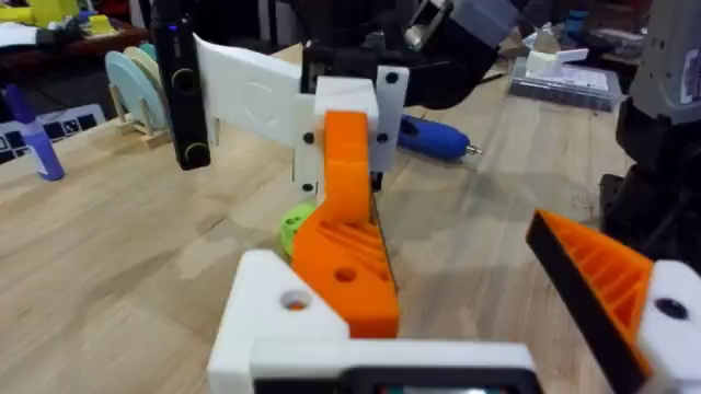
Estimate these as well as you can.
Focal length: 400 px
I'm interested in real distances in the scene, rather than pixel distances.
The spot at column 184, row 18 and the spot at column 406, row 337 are 11.9 in apart.
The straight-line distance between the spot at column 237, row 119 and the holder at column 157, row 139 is 12.6 in.
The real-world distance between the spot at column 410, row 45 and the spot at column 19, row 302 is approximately 15.6 in.
